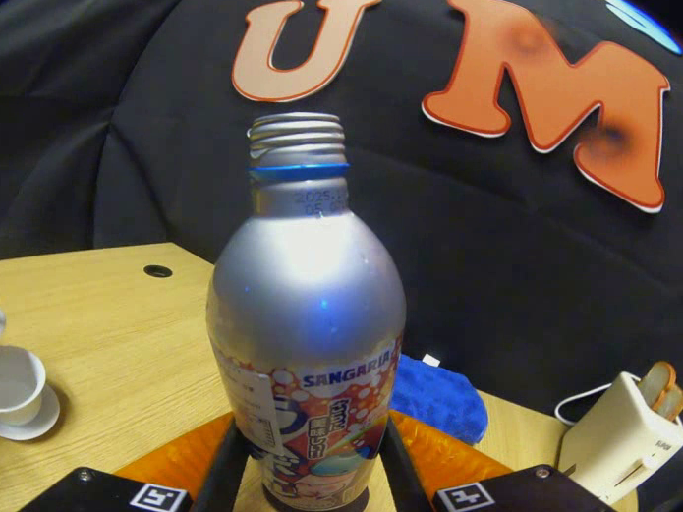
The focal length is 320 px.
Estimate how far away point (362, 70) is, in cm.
35.6
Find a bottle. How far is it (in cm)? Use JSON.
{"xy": [305, 293], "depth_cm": 7.3}
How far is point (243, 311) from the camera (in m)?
0.07
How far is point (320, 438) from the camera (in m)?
0.09
